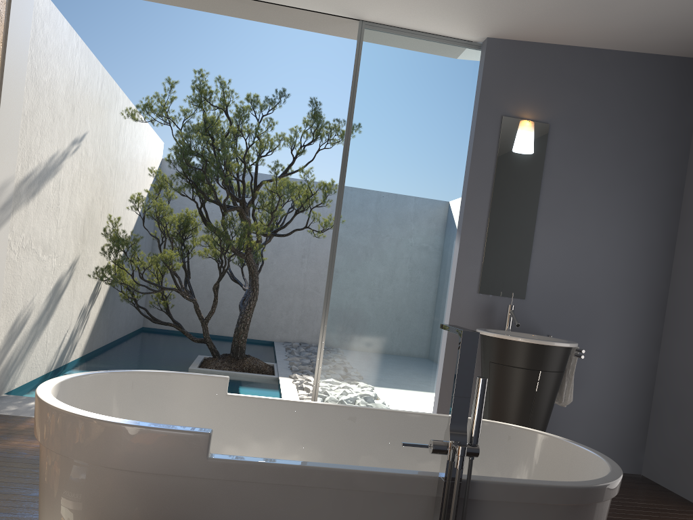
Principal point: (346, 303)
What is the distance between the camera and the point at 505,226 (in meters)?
4.29

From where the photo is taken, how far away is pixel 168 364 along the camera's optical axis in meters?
6.95

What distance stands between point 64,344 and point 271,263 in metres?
4.55

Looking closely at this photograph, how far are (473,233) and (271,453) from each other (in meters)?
2.39

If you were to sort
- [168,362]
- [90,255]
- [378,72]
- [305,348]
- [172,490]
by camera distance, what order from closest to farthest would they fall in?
[172,490], [378,72], [90,255], [168,362], [305,348]

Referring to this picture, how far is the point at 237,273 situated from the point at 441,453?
851 cm

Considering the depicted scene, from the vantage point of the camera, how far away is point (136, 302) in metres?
6.95

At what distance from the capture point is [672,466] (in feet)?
13.9

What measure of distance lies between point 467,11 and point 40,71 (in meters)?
3.15

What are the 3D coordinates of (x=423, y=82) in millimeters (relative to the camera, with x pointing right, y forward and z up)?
(554, 4280, 1576)

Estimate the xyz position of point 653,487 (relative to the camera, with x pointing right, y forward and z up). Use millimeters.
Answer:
(2189, 4269, -1310)

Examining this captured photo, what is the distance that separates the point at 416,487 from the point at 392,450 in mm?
866

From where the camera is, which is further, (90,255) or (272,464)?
(90,255)

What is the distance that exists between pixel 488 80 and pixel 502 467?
2.80 m

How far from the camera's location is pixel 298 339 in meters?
10.1

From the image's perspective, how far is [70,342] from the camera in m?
6.05

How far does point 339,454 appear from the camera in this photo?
2.61 metres

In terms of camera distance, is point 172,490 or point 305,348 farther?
point 305,348

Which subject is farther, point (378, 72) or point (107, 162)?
point (107, 162)

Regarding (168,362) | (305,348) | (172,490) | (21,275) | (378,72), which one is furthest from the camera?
(305,348)

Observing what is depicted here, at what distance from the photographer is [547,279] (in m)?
4.37

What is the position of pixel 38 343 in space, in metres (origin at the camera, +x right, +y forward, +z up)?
(-2.65, 5.14, -0.34)

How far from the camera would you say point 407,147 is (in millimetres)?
4293
